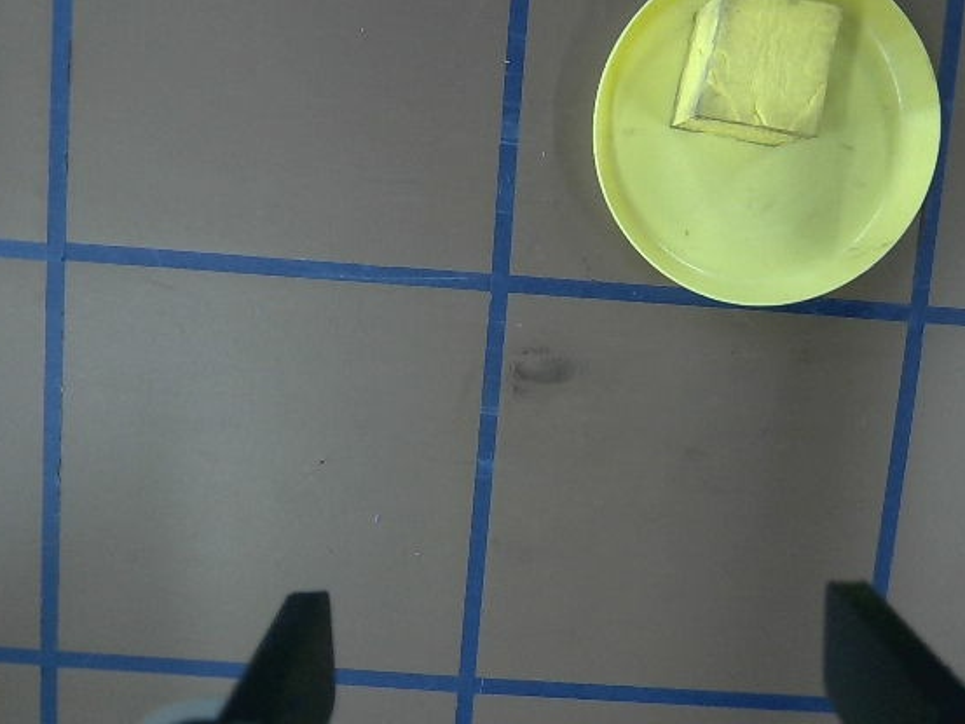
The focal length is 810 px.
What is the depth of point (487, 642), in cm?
47.4
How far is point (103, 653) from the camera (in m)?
0.469
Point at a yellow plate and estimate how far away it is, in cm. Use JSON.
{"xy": [749, 225], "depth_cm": 44.5}
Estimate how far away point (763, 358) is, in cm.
45.7
